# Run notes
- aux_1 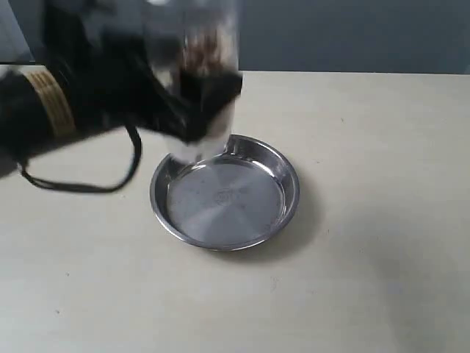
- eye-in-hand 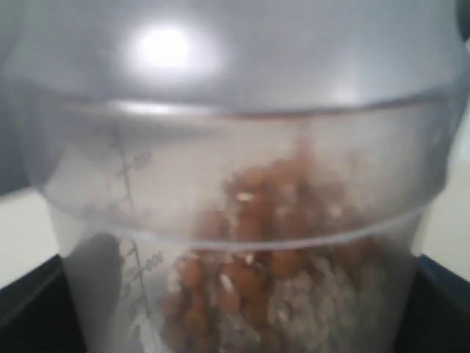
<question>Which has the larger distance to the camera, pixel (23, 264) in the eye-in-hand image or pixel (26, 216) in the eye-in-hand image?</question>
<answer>pixel (26, 216) in the eye-in-hand image</answer>
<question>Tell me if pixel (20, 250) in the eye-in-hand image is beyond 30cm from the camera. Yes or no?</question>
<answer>Yes</answer>
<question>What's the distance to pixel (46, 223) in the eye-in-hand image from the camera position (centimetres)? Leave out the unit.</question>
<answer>51.6</answer>
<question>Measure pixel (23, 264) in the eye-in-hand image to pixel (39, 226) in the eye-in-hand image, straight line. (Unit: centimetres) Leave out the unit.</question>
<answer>7.4</answer>
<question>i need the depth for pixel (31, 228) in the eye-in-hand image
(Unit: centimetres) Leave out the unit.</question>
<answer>50.6</answer>
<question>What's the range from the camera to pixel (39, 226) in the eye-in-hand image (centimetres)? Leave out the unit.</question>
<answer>50.8</answer>
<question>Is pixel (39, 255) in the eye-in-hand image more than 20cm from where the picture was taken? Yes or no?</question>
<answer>Yes</answer>
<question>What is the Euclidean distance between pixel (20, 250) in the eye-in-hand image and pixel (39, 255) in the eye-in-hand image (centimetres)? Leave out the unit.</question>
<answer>2.7</answer>
